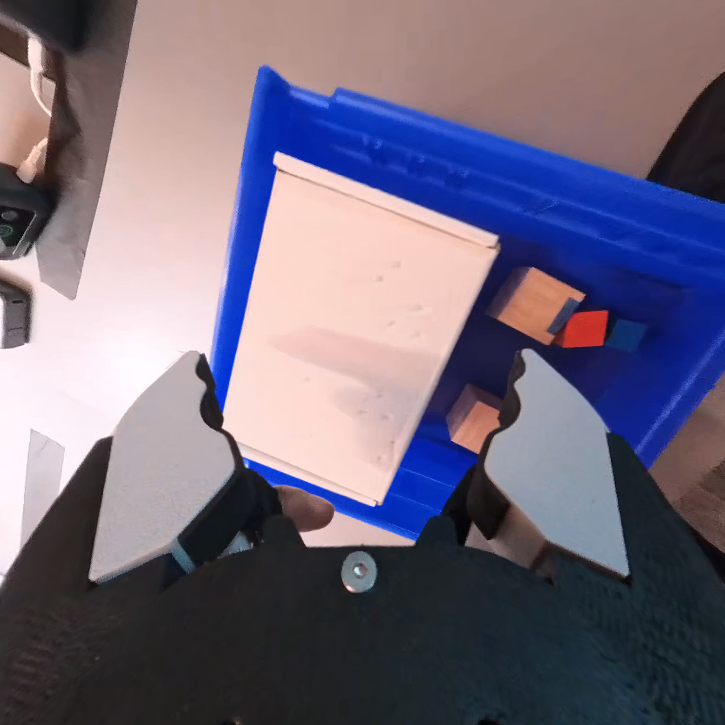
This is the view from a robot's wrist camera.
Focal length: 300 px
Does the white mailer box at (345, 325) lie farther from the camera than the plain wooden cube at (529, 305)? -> no
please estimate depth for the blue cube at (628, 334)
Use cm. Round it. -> approximately 21 cm
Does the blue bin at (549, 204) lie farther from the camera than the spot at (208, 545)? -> yes
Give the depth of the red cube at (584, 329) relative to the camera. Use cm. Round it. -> approximately 21 cm
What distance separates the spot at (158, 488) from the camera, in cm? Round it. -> approximately 7 cm
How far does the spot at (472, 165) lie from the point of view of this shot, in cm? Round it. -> approximately 15 cm
